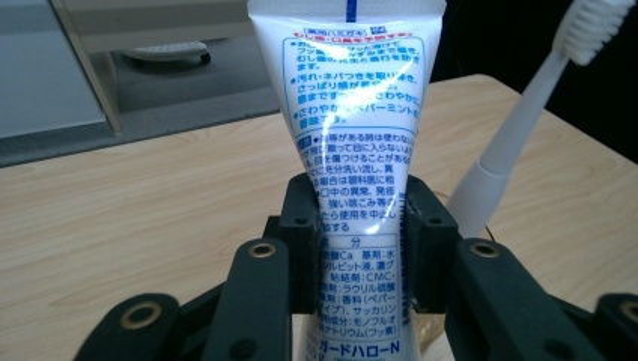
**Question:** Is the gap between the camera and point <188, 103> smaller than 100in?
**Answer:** yes

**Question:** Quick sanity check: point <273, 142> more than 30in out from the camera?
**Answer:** no

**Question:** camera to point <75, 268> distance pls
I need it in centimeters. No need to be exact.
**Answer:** 27cm

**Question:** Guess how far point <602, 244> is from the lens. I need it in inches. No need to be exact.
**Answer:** 13in

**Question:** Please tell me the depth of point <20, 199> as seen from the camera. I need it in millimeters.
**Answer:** 311mm

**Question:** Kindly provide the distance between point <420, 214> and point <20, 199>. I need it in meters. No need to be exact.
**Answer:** 0.39m

